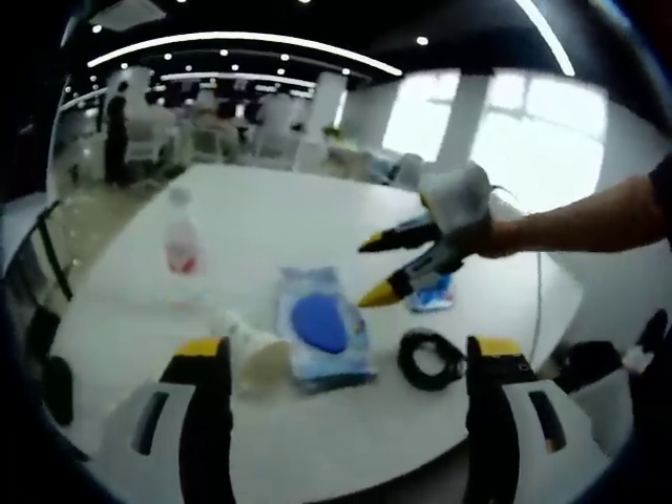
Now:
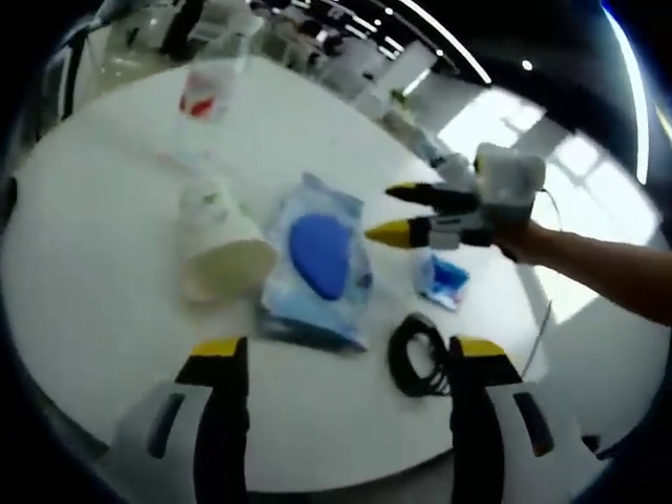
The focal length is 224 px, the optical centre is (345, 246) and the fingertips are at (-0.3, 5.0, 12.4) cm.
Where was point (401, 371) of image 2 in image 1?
[416, 376]
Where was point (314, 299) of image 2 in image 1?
[327, 357]
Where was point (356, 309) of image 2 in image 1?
[361, 350]
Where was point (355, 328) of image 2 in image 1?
[365, 363]
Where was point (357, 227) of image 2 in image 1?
[340, 289]
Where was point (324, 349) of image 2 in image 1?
[349, 385]
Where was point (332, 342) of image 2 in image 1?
[352, 379]
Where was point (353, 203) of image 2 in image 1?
[329, 271]
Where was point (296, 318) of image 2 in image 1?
[320, 375]
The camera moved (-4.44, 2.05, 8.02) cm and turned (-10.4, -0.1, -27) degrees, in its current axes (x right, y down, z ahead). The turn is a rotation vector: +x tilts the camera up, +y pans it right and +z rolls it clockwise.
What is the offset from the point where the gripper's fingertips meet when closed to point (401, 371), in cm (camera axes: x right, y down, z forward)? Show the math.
In image 1: (416, 376)
Lens distortion: too large to triangulate
Depth ≈ 20.6 cm
Right of the camera ≈ 6.0 cm
Down from the camera ≈ 13.3 cm
Offset = (right, down, depth) - fingertips = (6.0, 13.3, 20.6) - (-0.3, 5.0, 12.4) = (6.3, 8.3, 8.2) cm
Would closing now pinch that exact spot? no
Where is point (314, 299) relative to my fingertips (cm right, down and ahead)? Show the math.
In image 1: (327, 357)
Lens distortion: too large to triangulate
Depth ≈ 19.5 cm
Right of the camera ≈ -2.7 cm
Down from the camera ≈ 4.8 cm
Offset = (right, down, depth) - fingertips = (-2.7, 4.8, 19.5) - (-0.3, 5.0, 12.4) = (-2.4, -0.2, 7.1) cm
Would closing now pinch that exact spot? no
